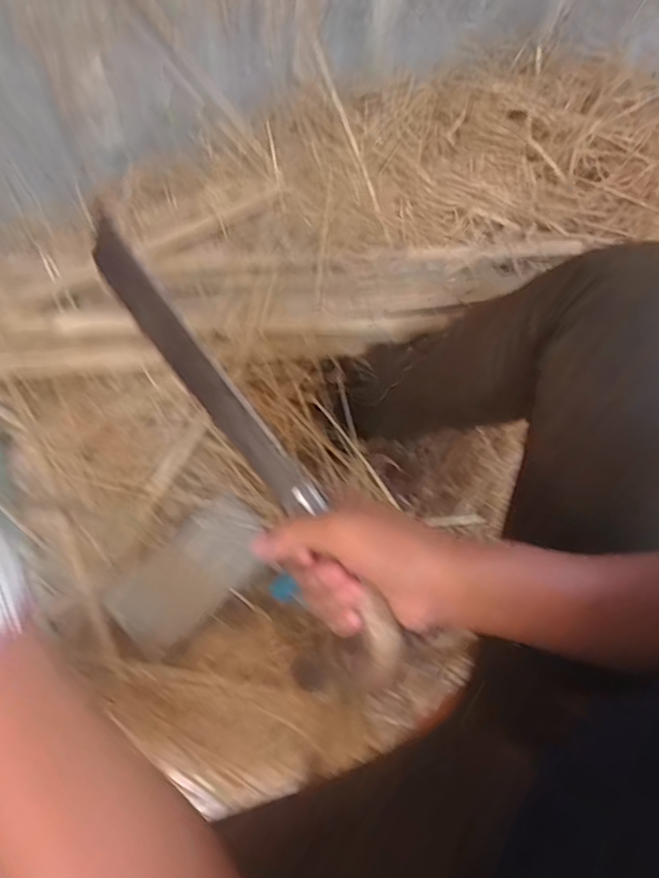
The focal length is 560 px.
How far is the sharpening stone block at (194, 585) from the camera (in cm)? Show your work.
Opposite edges: (124, 633), (259, 518)
Actual size across the line of sight ≈ 23.6 cm
Size in the image = sqrt((259 - 124)^2 + (633 - 518)^2) = 177 px
Depth = focal length * actual size / size in the image = 560 * 23.6 / 177 = 74.7 cm
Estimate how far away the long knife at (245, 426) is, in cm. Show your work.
Opposite edges: (100, 212), (330, 680)
Actual size across the line of sight ≈ 35.9 cm
Size in the image = sqrt((330 - 100)^2 + (680 - 212)^2) = 521 px
Depth = focal length * actual size / size in the image = 560 * 35.9 / 521 = 38.6 cm
